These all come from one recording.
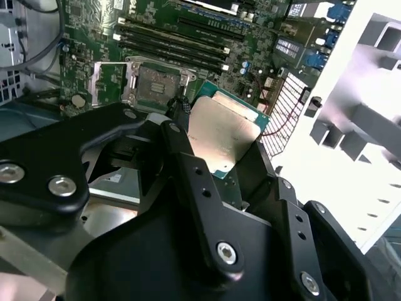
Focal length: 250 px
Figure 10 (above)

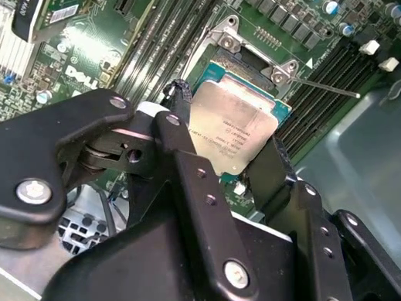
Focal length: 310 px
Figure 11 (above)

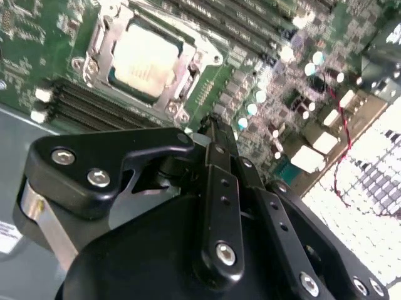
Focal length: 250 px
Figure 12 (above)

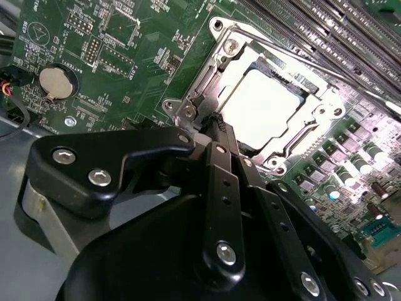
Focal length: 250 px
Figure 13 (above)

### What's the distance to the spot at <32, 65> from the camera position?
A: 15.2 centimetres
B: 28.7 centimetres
A

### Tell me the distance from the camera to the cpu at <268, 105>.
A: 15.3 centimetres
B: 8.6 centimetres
A

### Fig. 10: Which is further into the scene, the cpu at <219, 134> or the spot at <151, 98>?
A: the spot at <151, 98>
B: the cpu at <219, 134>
A

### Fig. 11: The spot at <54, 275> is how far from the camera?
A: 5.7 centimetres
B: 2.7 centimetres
A

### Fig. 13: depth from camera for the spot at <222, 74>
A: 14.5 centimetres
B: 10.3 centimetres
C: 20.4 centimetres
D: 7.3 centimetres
A

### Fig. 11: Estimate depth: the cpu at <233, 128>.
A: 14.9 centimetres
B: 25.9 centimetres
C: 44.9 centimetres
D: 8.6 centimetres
A

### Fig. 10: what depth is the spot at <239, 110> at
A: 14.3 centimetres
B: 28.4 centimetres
A

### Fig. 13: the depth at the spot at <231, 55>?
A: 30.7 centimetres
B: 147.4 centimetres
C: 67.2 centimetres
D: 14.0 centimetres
D

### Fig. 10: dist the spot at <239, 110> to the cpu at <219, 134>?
1.8 centimetres

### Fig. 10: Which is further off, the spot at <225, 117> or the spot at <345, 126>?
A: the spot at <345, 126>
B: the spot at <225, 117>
A

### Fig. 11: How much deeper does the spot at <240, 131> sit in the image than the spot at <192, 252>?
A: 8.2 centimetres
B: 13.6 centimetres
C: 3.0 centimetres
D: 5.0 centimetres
A

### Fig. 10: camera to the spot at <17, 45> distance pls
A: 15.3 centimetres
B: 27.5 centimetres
B

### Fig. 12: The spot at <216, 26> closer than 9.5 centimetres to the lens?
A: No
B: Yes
A

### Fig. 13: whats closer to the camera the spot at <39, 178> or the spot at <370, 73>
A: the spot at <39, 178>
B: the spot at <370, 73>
A

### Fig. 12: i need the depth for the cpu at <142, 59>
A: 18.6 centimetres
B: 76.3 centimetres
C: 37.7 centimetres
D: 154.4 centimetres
A

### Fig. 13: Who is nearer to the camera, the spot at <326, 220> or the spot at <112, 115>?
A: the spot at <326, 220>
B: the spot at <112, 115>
B

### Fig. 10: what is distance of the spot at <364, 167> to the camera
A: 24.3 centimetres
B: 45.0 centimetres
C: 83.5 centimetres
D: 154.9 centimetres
B

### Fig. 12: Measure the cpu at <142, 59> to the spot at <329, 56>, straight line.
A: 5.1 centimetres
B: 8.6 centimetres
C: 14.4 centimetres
C

